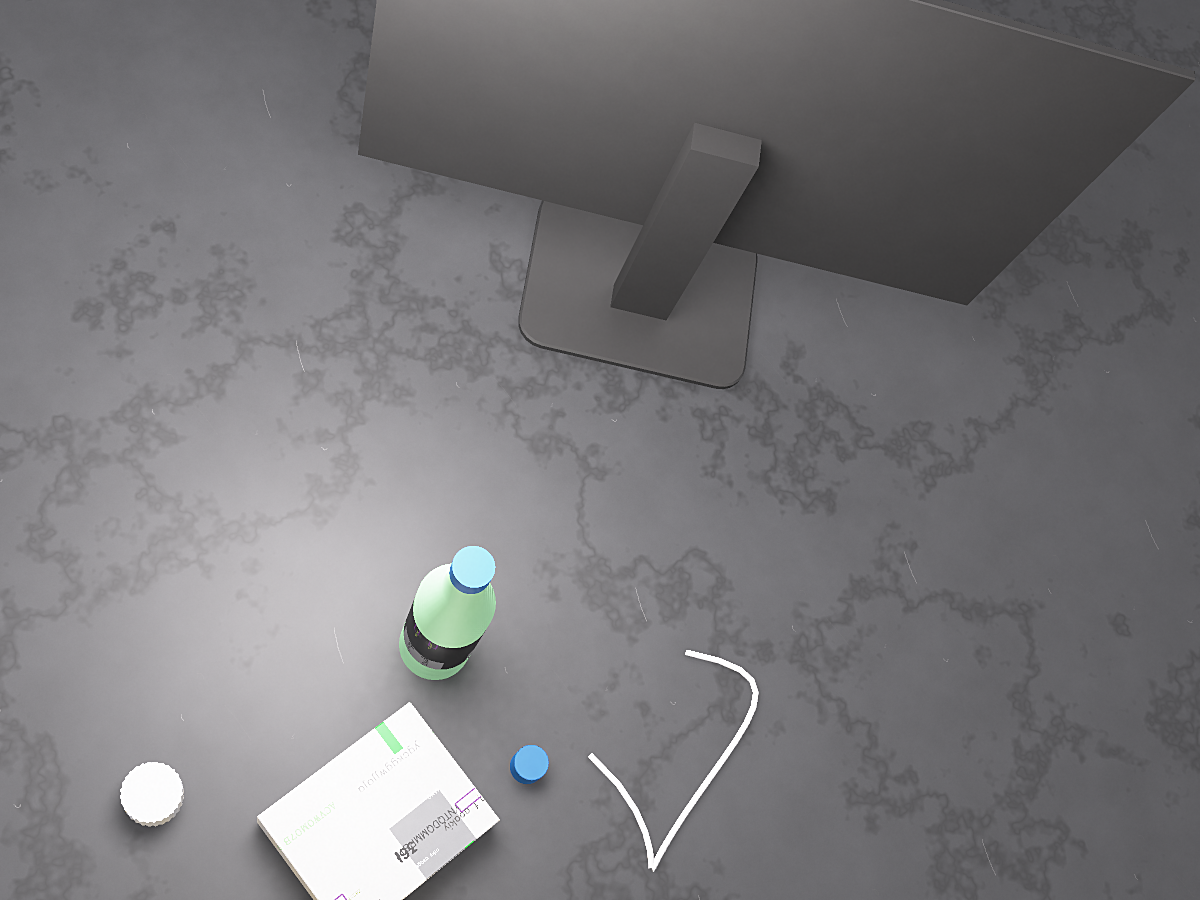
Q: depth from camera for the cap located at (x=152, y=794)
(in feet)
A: 3.5
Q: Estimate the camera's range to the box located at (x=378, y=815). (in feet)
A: 3.6
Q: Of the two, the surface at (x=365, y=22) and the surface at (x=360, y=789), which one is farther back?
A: surface at (x=365, y=22)
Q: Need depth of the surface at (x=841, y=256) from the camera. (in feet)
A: 4.1
